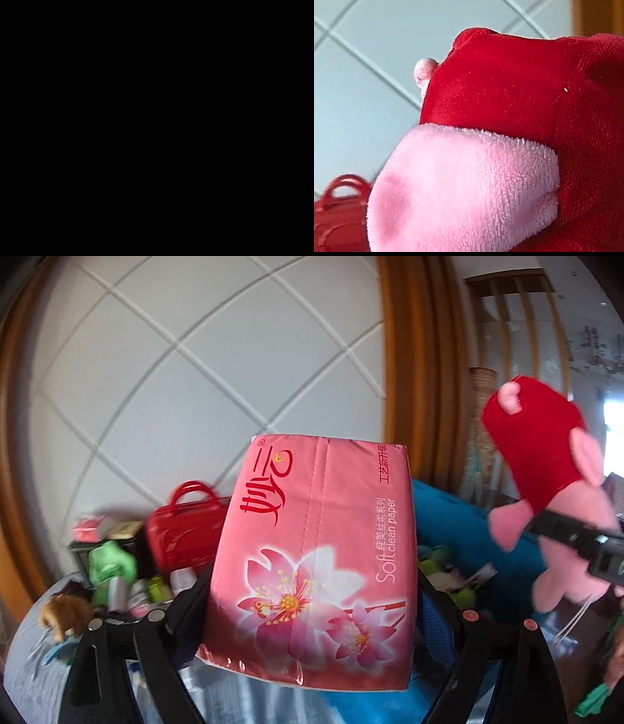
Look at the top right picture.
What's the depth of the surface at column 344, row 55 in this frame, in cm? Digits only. 78.9
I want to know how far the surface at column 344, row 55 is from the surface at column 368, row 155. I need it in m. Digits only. 0.320
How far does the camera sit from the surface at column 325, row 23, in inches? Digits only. 30.2
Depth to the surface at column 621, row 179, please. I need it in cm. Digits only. 7.2
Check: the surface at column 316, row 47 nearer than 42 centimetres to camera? no
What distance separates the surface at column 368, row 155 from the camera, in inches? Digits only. 32.7
